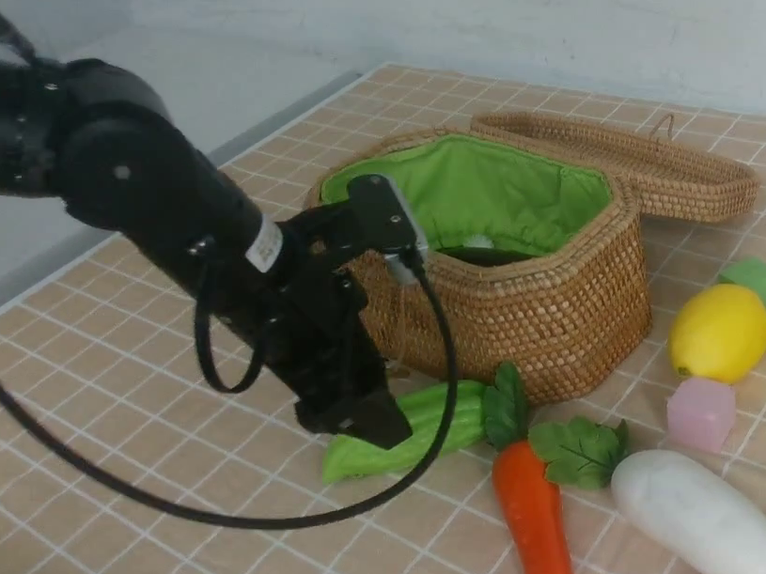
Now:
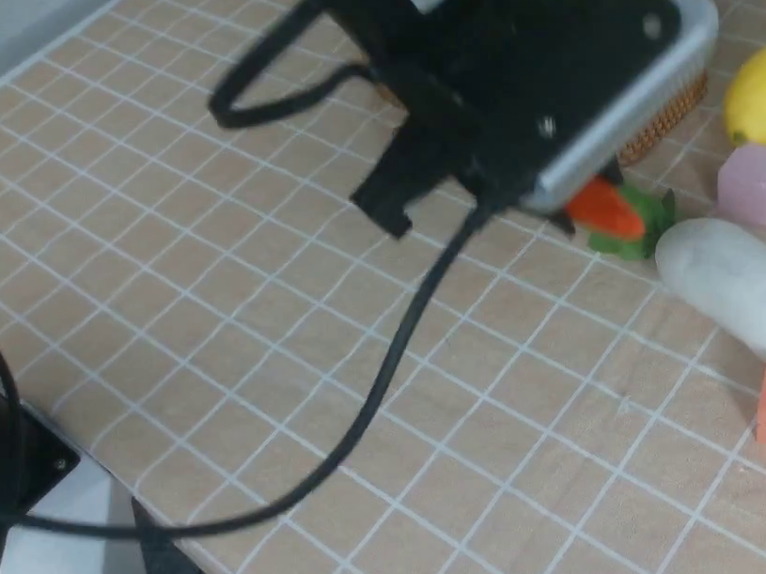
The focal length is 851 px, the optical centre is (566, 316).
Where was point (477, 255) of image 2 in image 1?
[437, 486]
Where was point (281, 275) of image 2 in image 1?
[241, 514]
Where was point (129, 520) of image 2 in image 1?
out of view
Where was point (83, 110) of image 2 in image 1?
[57, 351]
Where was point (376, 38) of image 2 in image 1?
moved
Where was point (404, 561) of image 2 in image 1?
out of view
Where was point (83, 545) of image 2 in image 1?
out of view
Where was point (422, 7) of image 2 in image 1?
moved
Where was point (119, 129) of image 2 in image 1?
[91, 369]
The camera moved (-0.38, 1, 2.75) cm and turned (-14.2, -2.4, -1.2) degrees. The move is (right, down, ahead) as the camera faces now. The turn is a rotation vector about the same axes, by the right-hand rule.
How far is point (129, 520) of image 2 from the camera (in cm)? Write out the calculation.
In image 1: out of view, so can't triangulate
Depth by eye ≈ 53.7 cm
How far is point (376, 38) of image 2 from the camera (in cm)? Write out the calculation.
In image 1: it moved, so can't triangulate
Depth by eye ≈ 27.8 cm
